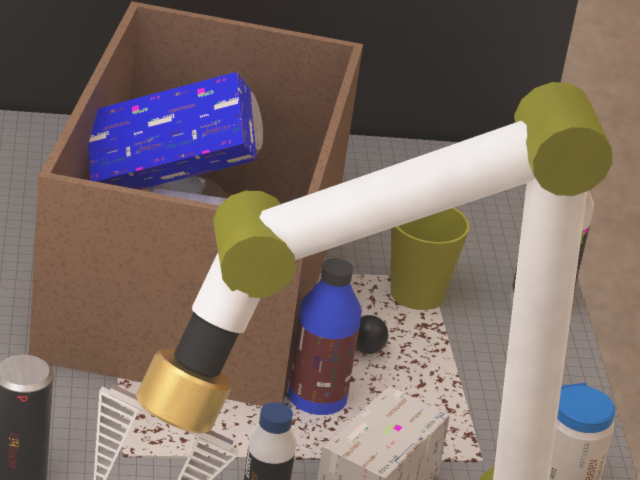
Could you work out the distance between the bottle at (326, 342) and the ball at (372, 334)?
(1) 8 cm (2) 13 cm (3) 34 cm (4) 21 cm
(2) 13 cm
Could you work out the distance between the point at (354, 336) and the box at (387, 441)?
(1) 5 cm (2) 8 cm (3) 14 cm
(3) 14 cm
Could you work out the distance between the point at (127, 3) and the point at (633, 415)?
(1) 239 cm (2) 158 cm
(2) 158 cm
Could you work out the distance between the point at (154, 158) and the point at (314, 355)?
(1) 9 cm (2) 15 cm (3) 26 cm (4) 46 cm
(3) 26 cm
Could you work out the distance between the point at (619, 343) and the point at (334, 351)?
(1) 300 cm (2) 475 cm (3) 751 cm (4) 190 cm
(4) 190 cm
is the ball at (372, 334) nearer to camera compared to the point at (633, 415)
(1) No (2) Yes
(2) Yes
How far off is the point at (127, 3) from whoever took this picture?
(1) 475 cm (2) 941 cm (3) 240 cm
(3) 240 cm
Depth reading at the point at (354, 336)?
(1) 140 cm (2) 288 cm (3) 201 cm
(3) 201 cm
